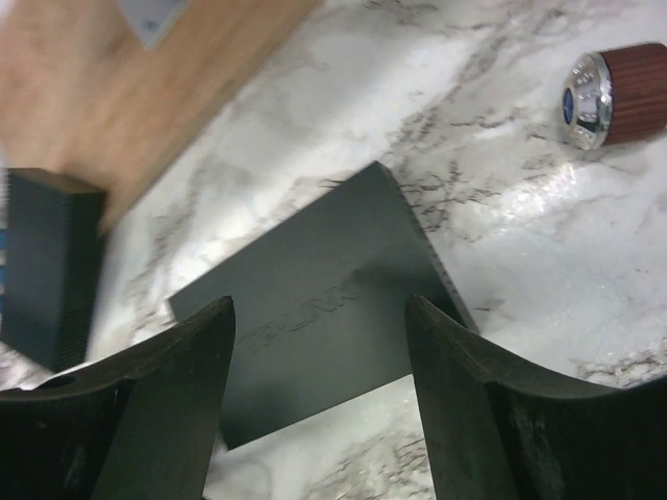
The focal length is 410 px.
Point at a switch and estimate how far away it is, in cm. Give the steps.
Location: (314, 271)
Opposite edges: (268, 233), (357, 395)
Span in the image = √((357 - 268)² + (395 - 233)²) = 185 px
Real span ≈ 9.7 cm
Distance from the camera = focal length · real span / span in the image = 410 · 9.7 / 185 = 21.5 cm
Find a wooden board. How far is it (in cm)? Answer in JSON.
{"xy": [137, 94], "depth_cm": 28.2}
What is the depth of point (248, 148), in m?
0.261
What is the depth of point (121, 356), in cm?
9.2
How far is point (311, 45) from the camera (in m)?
0.243
